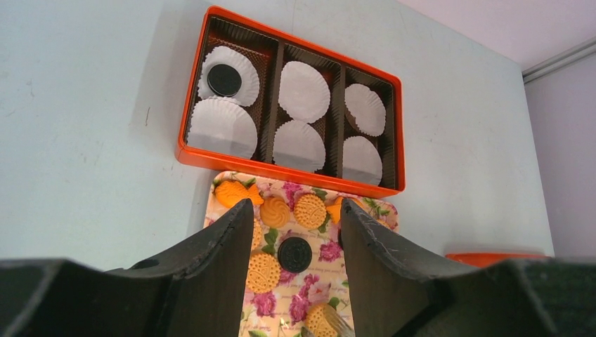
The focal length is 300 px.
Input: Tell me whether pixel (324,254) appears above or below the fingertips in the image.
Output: below
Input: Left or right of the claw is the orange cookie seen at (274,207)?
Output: left
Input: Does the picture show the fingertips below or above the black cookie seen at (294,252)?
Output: above
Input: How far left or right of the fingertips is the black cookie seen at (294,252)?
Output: 4 millimeters left
